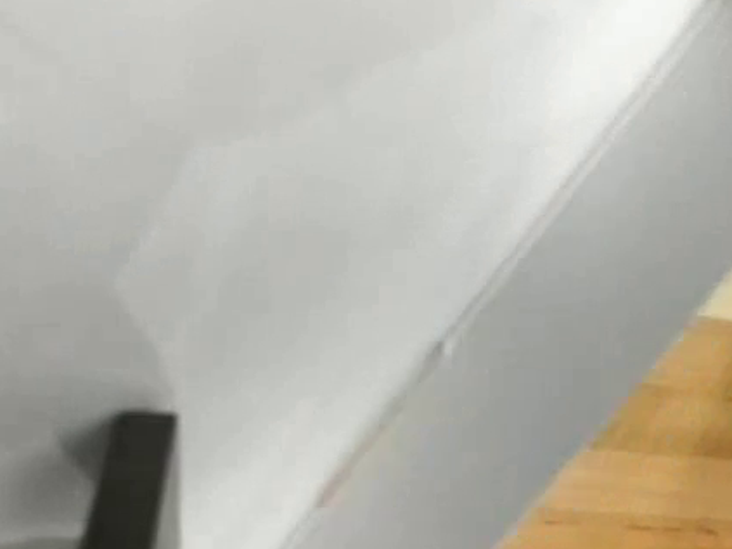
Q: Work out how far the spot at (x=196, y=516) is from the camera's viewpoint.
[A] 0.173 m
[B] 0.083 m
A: [A] 0.173 m
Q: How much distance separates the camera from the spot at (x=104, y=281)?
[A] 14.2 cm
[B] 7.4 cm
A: [A] 14.2 cm
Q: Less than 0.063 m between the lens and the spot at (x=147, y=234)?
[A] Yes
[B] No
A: [B] No
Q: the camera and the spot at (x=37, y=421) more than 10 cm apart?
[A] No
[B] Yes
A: [B] Yes
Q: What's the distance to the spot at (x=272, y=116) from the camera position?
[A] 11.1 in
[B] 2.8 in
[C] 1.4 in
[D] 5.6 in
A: [D] 5.6 in
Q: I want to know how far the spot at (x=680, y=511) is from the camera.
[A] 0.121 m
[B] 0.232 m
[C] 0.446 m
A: [C] 0.446 m
